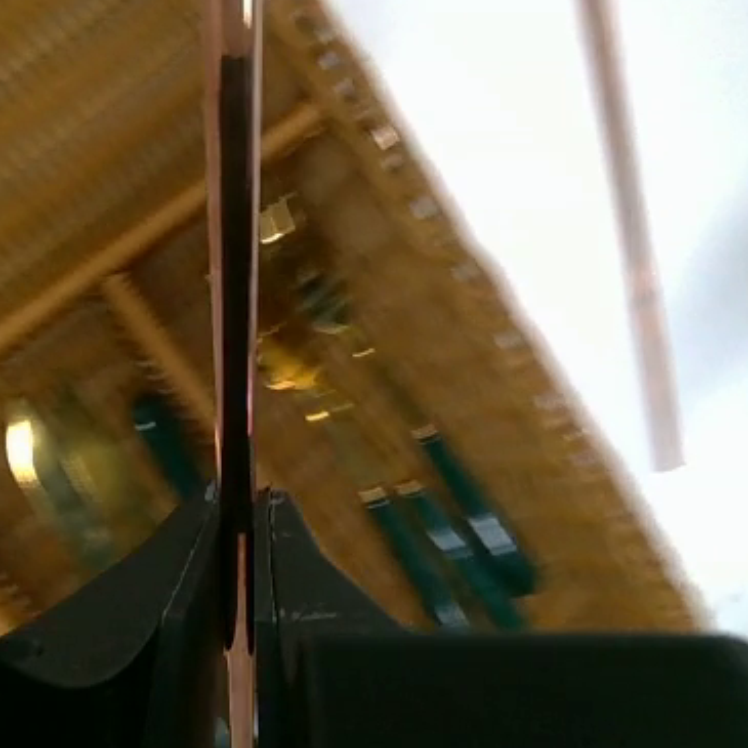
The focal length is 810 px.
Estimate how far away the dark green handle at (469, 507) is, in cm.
34.1
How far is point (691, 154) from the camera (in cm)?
37.5
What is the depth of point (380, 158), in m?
0.256
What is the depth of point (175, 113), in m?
0.288
